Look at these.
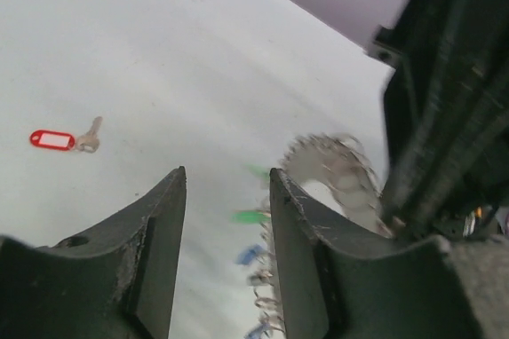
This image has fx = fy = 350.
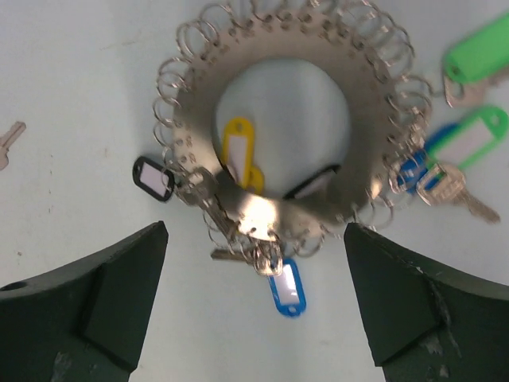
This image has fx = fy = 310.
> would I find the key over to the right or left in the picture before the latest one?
left
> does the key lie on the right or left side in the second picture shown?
left
